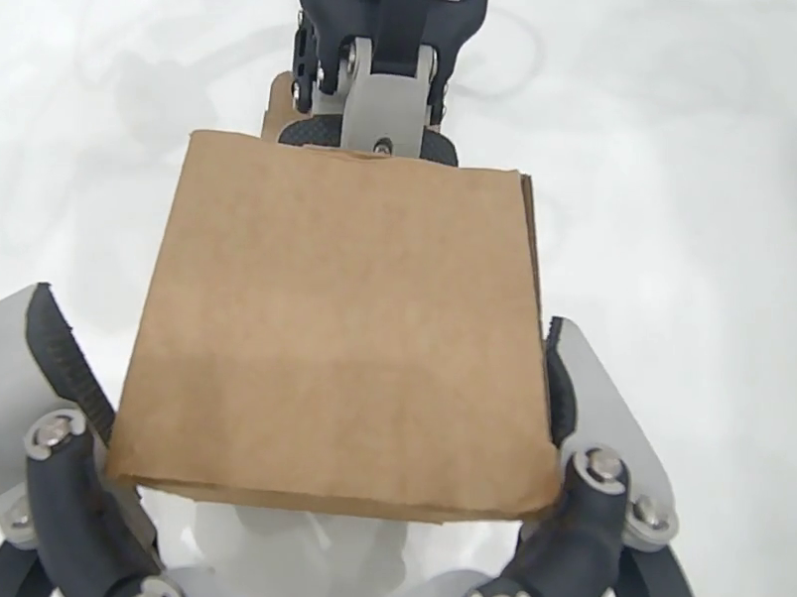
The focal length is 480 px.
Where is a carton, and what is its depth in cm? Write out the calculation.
Location: (339, 334)
Edges: (155, 267), (543, 366)
Size in the image = sqrt((543 - 155)^2 + (366 - 267)^2) = 400 px
Actual size ≈ 8.4 cm
Distance from the camera = focal length * actual size / size in the image = 480 * 8.4 / 400 = 10.1 cm
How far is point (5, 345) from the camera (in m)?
0.085
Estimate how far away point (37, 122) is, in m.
0.211
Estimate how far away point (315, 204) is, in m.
0.107
